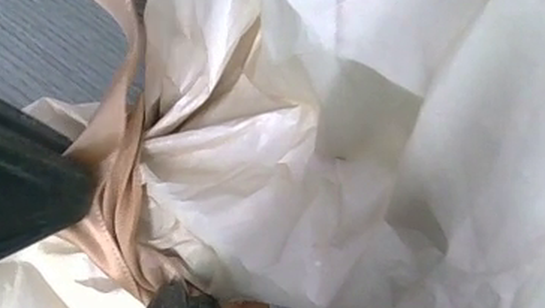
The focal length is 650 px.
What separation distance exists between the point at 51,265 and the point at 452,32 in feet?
0.329

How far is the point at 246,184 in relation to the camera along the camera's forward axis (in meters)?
0.126

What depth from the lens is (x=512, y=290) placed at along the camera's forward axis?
9.4 centimetres

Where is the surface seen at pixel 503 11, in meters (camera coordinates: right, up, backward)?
(0.030, 0.018, -0.092)

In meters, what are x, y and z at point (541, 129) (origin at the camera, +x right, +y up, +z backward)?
(0.035, 0.003, -0.091)

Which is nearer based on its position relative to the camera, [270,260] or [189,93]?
[270,260]

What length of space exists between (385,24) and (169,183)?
0.054m

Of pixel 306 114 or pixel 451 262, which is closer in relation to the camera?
pixel 451 262

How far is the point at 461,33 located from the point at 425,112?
0.013 m

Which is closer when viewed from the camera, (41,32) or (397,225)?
(397,225)

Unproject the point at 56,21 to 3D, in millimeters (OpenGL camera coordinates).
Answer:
(-69, 42, -206)

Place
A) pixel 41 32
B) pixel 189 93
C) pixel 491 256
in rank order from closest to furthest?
pixel 491 256 → pixel 189 93 → pixel 41 32

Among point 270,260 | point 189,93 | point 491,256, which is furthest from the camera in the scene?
point 189,93

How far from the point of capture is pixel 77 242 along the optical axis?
0.465 feet

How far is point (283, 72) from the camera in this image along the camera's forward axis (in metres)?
0.122

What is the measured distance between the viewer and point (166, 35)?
142 millimetres

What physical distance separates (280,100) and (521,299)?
0.193 ft

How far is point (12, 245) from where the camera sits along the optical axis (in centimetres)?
12.8

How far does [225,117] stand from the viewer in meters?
0.137

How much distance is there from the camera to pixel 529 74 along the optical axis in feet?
0.300

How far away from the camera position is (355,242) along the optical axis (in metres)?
0.112

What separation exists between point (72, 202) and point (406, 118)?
0.232 ft

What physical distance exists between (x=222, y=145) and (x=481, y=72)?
56 mm
